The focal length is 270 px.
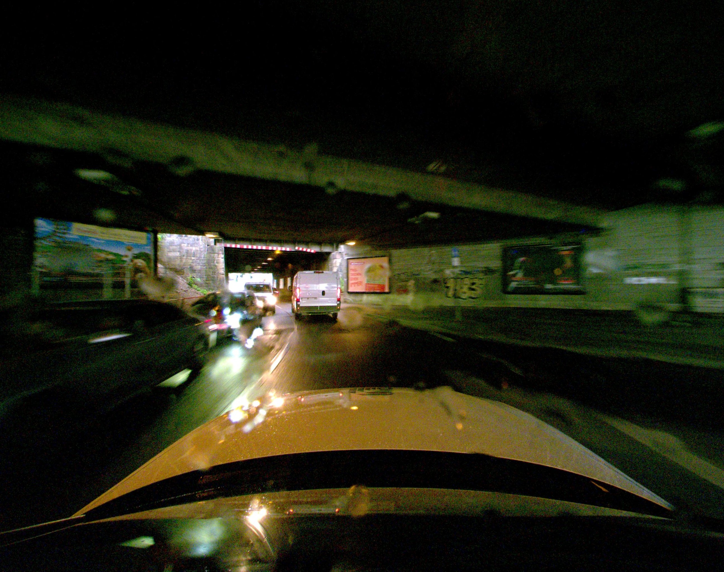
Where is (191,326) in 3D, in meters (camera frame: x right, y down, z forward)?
(-3.13, 0.74, 4.83)

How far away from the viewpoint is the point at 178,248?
19230mm

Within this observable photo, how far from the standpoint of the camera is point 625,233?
1339 centimetres

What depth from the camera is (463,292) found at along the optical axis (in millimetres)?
17257

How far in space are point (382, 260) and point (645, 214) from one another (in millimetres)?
14236

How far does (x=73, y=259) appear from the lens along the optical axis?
11.2m

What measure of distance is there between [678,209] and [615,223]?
7.21 feet

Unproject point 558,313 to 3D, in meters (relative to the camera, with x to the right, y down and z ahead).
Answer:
(8.51, 1.29, 12.05)

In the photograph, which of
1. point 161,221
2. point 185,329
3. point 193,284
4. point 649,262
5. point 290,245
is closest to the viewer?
point 185,329

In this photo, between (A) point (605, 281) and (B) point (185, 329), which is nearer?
(B) point (185, 329)

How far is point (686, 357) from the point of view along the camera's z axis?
5166 millimetres

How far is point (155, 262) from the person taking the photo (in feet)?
44.1

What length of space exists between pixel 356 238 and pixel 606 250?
43.7 feet

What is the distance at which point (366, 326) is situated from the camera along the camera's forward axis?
1033cm

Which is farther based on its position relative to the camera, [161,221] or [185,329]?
[161,221]

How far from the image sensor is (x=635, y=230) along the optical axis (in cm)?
1322

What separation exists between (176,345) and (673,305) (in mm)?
19074

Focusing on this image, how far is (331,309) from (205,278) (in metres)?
13.1

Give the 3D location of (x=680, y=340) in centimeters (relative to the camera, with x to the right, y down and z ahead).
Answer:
(748, 132, 646)

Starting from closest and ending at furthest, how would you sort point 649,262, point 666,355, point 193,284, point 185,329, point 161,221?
point 185,329, point 666,355, point 161,221, point 649,262, point 193,284

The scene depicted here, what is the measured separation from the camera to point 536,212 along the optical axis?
11.6 meters

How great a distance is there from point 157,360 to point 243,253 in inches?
883

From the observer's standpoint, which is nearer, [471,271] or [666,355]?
[666,355]
